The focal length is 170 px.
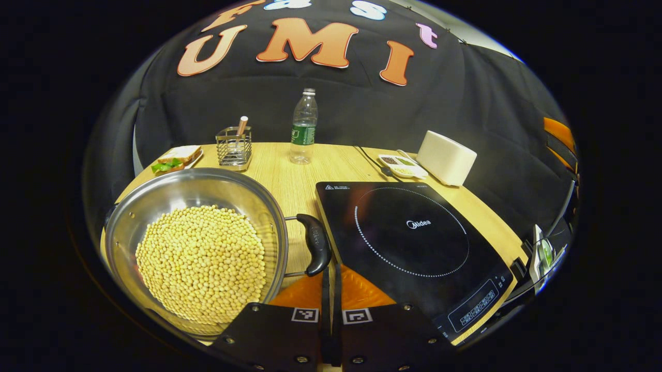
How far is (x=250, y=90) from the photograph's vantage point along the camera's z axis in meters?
0.49

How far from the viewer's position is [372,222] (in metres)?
0.21

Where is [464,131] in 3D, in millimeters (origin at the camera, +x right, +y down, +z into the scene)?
(967, -468, 826)

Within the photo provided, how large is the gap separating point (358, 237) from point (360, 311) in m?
0.12

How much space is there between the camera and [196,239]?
0.16 metres

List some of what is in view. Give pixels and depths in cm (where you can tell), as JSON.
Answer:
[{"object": "induction cooktop", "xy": [414, 243], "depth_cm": 18.3}, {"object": "wire holder", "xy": [234, 149]}, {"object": "wooden bench", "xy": [310, 178], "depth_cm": 39.9}]

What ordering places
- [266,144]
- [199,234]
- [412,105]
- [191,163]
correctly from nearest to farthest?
[199,234]
[191,163]
[266,144]
[412,105]

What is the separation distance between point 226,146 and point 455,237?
0.53 metres

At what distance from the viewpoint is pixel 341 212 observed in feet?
0.73

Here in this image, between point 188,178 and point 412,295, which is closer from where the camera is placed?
point 412,295

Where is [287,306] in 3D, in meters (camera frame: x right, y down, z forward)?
(-0.025, 0.080, 0.072)

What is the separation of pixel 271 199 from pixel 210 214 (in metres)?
0.13

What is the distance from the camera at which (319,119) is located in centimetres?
65.0

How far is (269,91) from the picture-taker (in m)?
0.52

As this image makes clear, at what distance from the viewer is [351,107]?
641 millimetres

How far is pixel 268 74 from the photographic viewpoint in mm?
465

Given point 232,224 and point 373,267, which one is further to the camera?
point 232,224

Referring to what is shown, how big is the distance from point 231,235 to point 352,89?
2.361 feet
